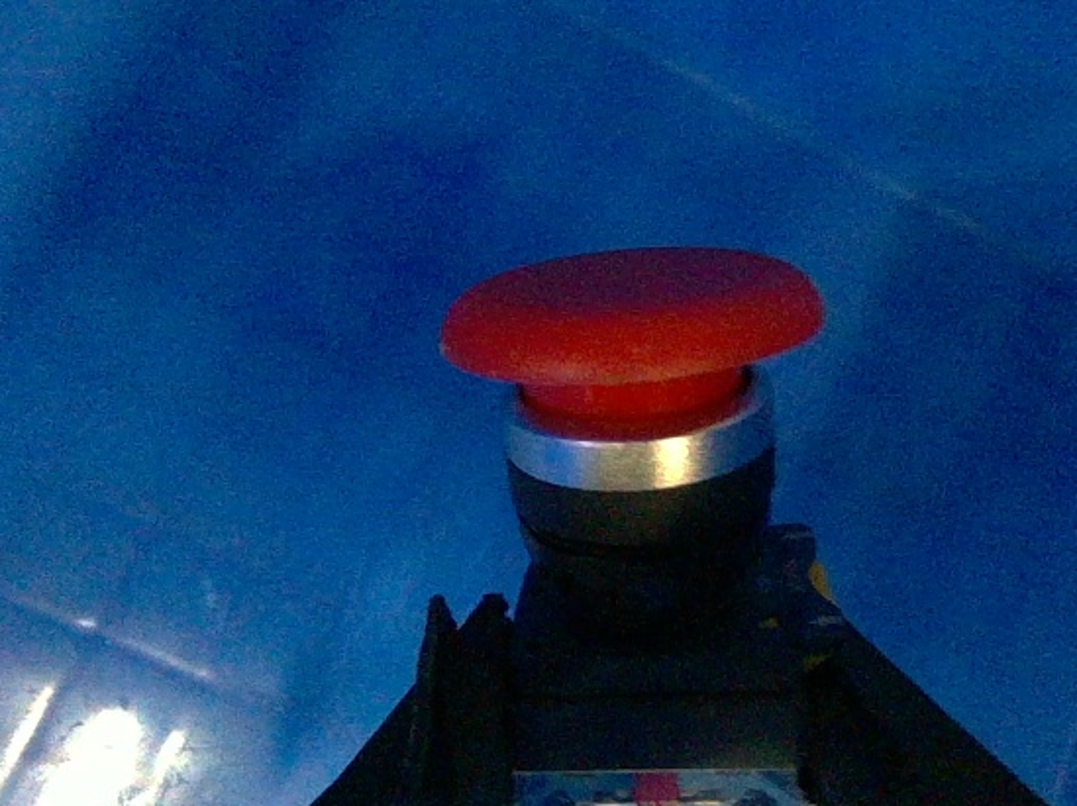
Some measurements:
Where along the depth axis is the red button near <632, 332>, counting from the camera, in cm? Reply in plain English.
The distance from the camera to the red button near <632, 332> is 6.9 cm.
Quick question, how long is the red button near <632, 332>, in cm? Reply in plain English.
The object referred to as the red button near <632, 332> is roughly 3.7 cm long.
